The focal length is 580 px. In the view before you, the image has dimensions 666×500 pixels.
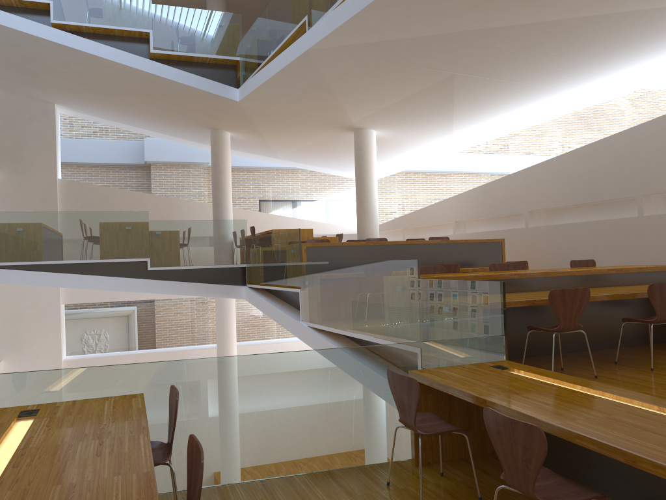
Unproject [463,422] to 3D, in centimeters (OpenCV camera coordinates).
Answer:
(86, 114, 381)

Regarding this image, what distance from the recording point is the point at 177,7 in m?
9.67

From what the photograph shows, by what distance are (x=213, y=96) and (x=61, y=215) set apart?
3194 millimetres

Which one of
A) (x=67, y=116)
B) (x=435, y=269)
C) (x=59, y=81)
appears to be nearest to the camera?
(x=435, y=269)

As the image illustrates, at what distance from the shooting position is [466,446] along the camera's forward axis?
3.81 metres

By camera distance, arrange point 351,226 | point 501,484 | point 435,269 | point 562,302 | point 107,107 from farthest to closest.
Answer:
point 351,226 → point 107,107 → point 435,269 → point 562,302 → point 501,484

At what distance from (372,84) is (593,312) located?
4468 mm

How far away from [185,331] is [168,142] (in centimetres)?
462

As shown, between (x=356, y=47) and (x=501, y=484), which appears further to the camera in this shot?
(x=356, y=47)

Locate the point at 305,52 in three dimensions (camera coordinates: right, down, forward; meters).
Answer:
(-0.34, -2.44, 7.14)

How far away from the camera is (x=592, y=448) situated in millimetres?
2266

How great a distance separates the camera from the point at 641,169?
7.26 m

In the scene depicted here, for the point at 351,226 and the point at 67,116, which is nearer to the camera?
the point at 67,116

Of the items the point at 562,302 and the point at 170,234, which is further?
the point at 170,234

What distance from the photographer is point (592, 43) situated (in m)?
6.54

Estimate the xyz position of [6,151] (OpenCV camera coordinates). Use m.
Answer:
(-7.14, -2.15, 12.59)

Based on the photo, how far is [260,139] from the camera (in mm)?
12817

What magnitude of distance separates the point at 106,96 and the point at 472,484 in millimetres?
10543

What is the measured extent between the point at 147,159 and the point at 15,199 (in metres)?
3.00

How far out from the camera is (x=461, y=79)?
7885mm

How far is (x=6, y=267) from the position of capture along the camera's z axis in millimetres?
8935

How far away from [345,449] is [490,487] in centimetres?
91

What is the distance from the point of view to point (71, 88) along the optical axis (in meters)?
11.3
